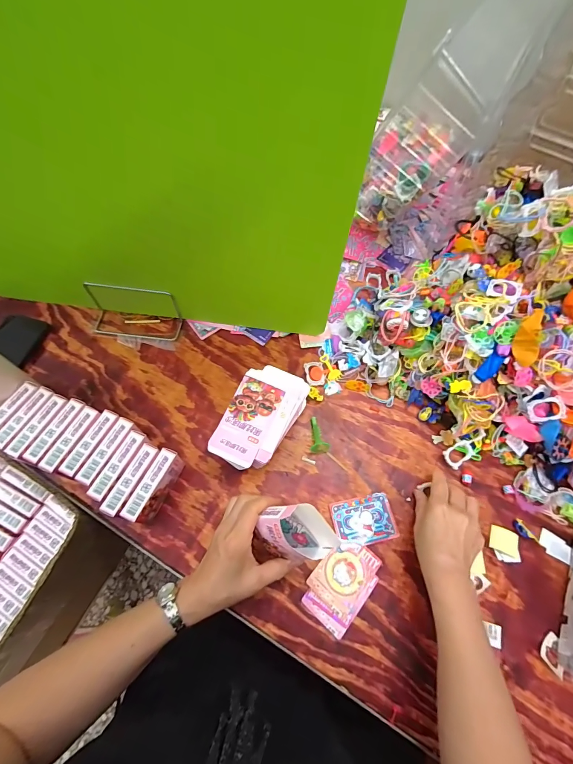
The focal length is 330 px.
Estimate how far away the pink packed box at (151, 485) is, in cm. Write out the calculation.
Edges: (175, 452), (130, 522)
Actual size ≈ 11.2 cm
Size in the image = sqrt((175 - 130)^2 + (522 - 452)^2) = 83 px
Depth = focal length * actual size / size in the image = 330 * 11.2 / 83 = 44.5 cm
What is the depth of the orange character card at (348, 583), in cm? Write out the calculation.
Edges: (366, 547), (319, 601)
Actual size ≈ 9.4 cm
Size in the image = sqrt((366 - 319)^2 + (601 - 547)^2) = 72 px
Depth = focal length * actual size / size in the image = 330 * 9.4 / 72 = 43.1 cm
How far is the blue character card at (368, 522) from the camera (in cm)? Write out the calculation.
Edges: (334, 528), (392, 514)
Actual size ≈ 8.5 cm
Size in the image = sqrt((392 - 334)^2 + (528 - 514)^2) = 60 px
Depth = focal length * actual size / size in the image = 330 * 8.5 / 60 = 46.8 cm
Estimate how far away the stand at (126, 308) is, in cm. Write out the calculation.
Edges: (83, 283), (177, 339)
Actual size ≈ 18.6 cm
Size in the image = sqrt((177 - 83)^2 + (339 - 283)^2) = 109 px
Depth = focal length * actual size / size in the image = 330 * 18.6 / 109 = 56.3 cm
